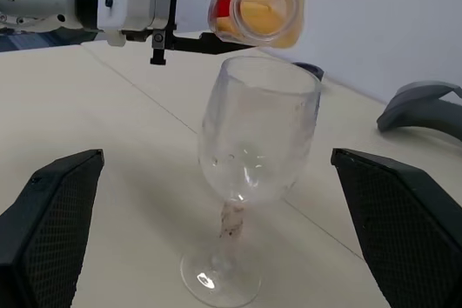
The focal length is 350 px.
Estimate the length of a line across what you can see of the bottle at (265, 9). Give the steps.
Actual size ≈ 5.8 cm
Edge pixels: (210, 4), (303, 13)
Apparent size = √((303 - 210)² + (13 - 4)²) = 93 px
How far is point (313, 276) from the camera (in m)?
0.285
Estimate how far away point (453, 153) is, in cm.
49.4
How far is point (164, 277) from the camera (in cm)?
26.9
